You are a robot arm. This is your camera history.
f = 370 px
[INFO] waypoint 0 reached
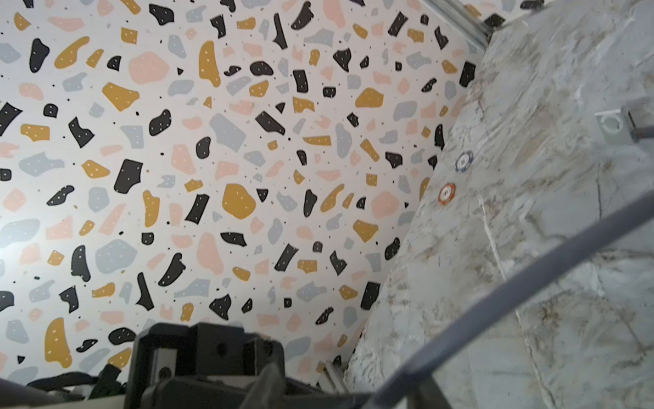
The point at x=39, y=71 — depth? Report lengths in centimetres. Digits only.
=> 60.0
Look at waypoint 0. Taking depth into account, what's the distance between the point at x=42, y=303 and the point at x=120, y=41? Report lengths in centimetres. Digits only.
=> 41.8
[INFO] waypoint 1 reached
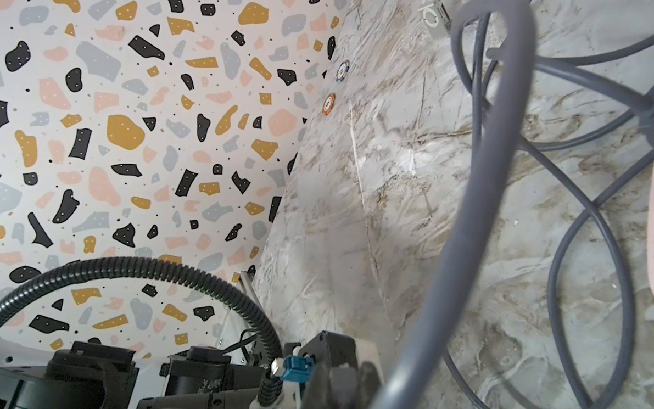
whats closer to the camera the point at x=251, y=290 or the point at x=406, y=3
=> point at x=406, y=3
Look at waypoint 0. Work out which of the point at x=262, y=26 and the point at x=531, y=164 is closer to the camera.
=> point at x=531, y=164
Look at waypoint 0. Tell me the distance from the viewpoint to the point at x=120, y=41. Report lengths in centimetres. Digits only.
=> 62.3
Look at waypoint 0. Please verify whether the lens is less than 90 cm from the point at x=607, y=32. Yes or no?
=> yes
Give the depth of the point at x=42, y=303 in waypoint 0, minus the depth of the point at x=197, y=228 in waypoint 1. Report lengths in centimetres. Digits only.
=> -14.3
